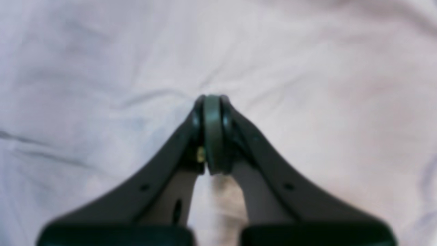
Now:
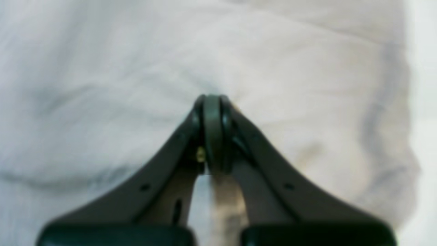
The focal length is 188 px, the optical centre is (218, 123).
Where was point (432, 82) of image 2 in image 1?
out of view
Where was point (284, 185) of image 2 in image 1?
on the gripper
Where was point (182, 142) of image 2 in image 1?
on the gripper
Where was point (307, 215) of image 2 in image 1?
on the gripper
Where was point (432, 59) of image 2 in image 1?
out of view
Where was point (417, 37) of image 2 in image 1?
out of view
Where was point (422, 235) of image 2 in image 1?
out of view
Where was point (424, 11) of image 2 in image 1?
out of view
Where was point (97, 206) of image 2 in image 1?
on the gripper
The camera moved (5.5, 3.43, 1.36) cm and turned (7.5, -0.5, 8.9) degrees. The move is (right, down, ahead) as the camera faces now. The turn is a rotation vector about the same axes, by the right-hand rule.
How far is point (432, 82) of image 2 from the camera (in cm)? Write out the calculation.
Same point in image 1: out of view, so can't triangulate
Estimated depth: about 10.6 cm
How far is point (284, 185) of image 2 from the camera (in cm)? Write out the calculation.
Same point in image 1: it moves with the camera, so can't triangulate
Estimated depth: about 6.0 cm
